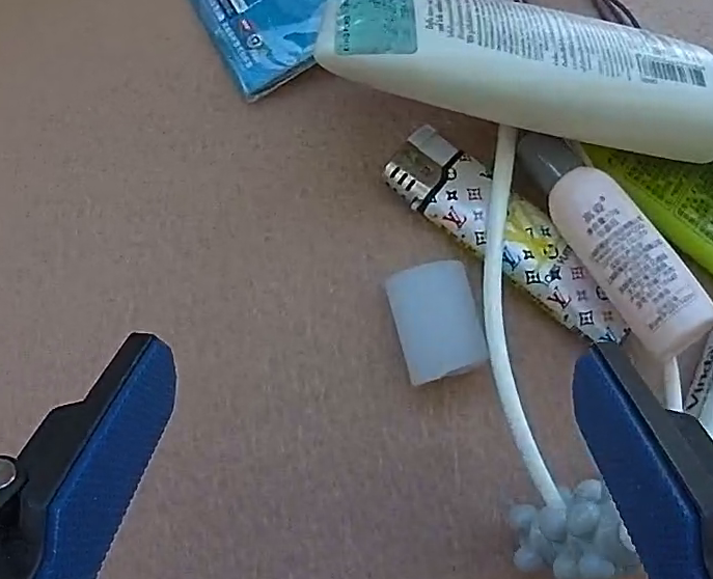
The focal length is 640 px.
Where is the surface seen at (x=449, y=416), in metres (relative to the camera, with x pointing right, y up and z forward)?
(0.024, -0.033, 0.162)

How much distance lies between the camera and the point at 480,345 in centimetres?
15.7

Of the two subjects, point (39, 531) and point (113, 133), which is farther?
point (113, 133)

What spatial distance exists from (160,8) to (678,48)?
0.546 ft

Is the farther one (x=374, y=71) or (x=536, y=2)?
(x=536, y=2)

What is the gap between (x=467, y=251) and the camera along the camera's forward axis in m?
0.175

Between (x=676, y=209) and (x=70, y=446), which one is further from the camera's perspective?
(x=676, y=209)

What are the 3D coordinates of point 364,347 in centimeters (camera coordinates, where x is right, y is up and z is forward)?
(0.2, -1.5, 16.6)

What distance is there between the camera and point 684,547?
68 millimetres

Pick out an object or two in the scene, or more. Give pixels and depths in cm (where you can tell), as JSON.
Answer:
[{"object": "patterned lighter", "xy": [458, 198], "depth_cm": 16.9}, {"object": "white cord", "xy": [567, 531]}, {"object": "translucent cap", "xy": [429, 321], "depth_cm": 15.8}, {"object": "small pink bottle", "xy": [631, 273], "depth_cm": 14.2}]

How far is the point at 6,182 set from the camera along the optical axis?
6.83 inches

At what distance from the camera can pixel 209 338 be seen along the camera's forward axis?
16.4 centimetres

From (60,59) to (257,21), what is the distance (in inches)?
2.72

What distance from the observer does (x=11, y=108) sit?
0.181 metres

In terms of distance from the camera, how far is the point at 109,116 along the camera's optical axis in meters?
0.182

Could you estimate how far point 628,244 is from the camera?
14.4cm

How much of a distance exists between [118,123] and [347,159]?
2.80 inches
